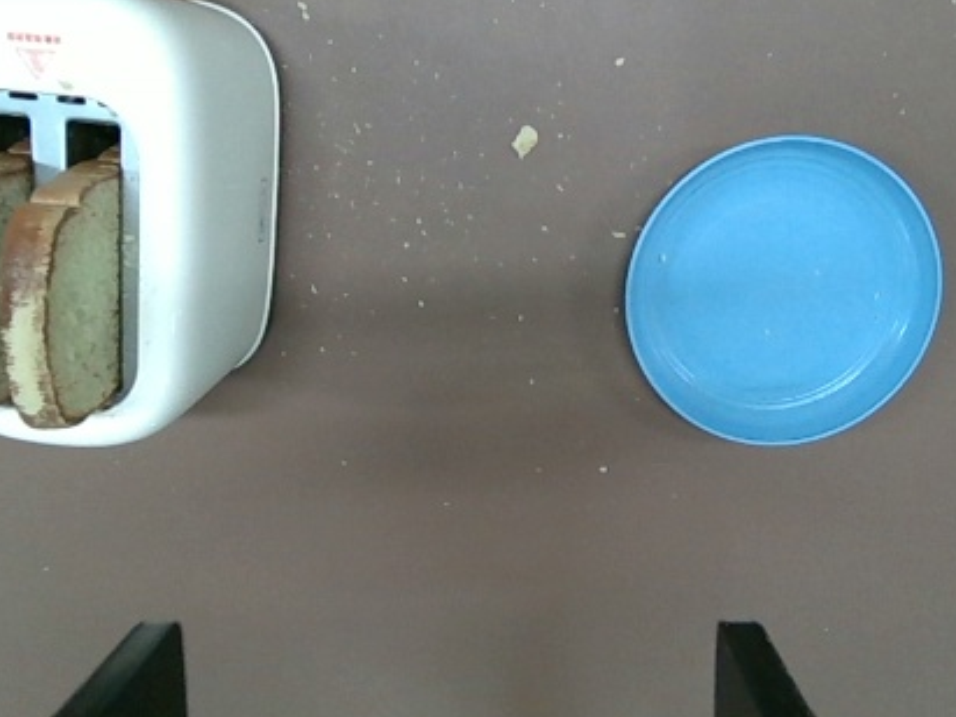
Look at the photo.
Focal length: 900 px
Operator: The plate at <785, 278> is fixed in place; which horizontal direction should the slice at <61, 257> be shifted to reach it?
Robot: Right.
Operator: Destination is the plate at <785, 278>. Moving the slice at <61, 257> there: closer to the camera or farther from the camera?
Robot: Farther.
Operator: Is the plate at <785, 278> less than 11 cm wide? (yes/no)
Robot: No.
